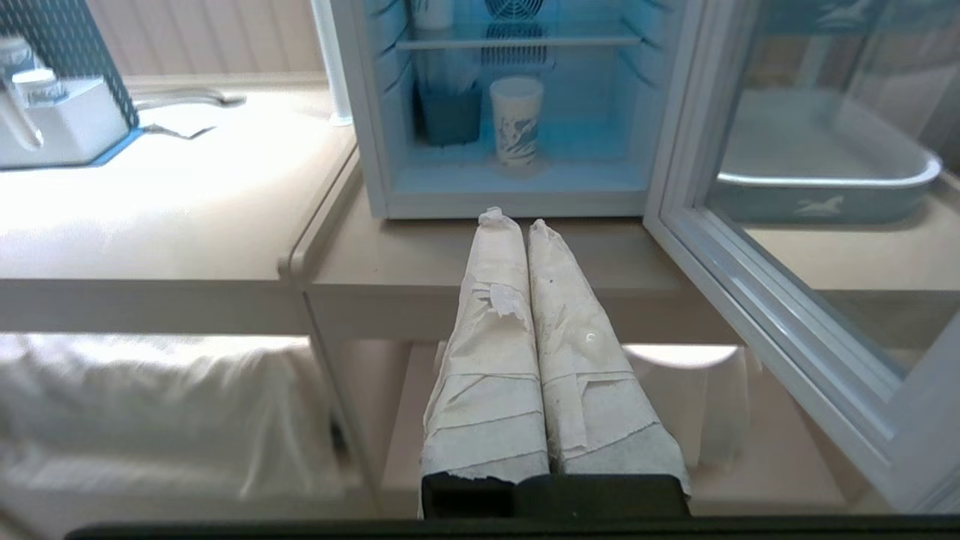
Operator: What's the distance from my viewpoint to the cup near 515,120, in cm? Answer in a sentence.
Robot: The cup near 515,120 lies at roughly 60.5 centimeters from the camera.
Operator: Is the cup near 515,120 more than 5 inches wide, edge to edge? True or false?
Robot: false
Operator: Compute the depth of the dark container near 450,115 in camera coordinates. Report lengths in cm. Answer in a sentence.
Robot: In camera coordinates, the dark container near 450,115 has a depth of 67.4 centimeters.
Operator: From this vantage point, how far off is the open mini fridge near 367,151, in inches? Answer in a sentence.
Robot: The camera is separated from the open mini fridge near 367,151 by 22.5 inches.
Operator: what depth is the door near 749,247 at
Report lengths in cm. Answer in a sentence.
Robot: The door near 749,247 is at a depth of 46.4 centimeters.
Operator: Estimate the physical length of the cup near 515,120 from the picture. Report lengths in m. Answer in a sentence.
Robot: Tip to tip, the cup near 515,120 measures about 0.110 meters.
